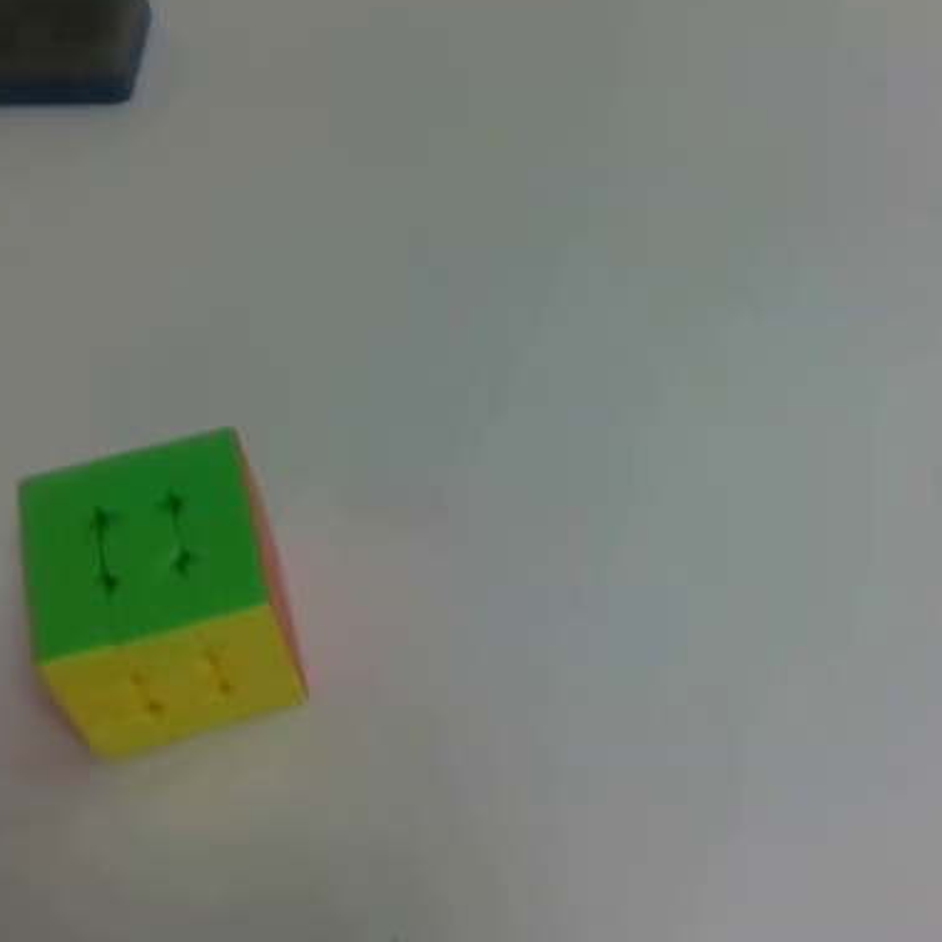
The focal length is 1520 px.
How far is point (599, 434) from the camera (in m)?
0.45
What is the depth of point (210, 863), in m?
0.37
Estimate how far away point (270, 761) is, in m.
0.39
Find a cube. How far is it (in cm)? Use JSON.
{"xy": [158, 586], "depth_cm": 35.2}
